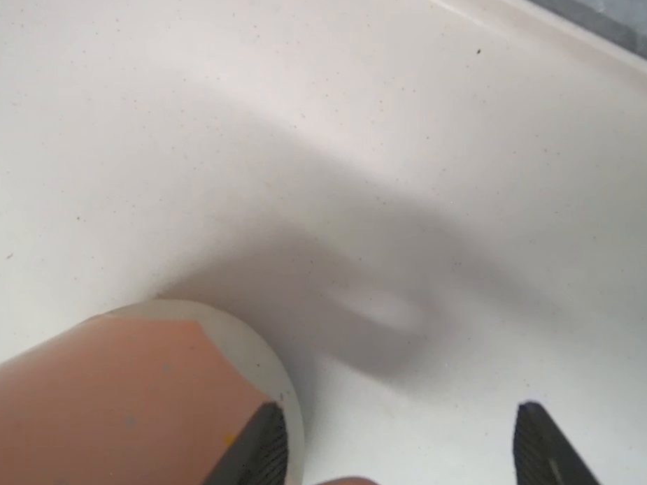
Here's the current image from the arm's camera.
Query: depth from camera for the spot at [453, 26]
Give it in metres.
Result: 0.134 metres
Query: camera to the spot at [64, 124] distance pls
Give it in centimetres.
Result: 18.0 centimetres
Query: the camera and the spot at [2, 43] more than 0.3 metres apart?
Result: No
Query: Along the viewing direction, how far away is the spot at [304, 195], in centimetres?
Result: 16.0 centimetres
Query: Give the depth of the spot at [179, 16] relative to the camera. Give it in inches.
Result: 6.3 inches
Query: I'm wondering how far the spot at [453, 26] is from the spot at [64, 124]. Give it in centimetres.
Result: 13.9 centimetres
